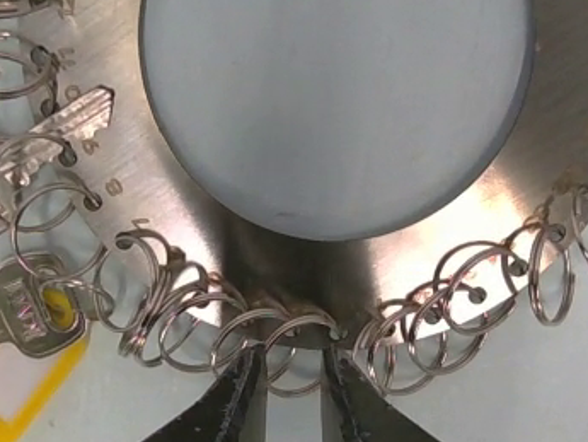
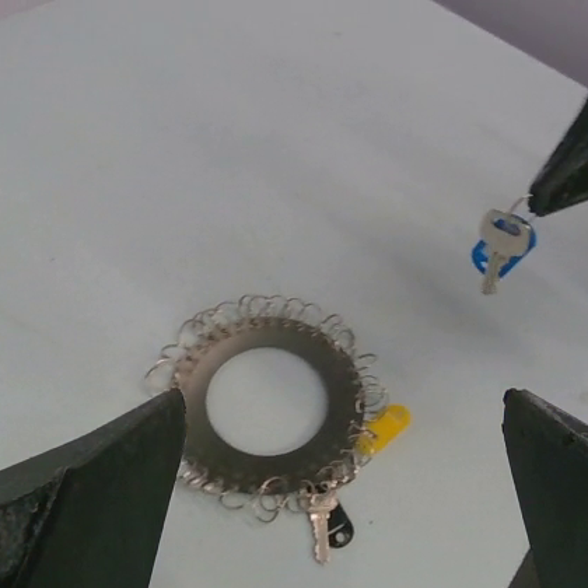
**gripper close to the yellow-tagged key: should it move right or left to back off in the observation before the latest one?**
Right.

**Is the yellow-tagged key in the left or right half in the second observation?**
Right.

